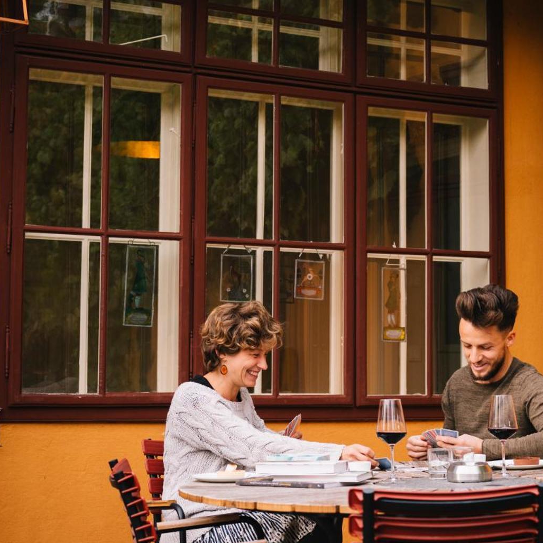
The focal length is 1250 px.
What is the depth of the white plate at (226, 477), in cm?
395.9
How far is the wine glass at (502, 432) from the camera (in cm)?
381.8
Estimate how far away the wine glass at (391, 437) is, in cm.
386.1
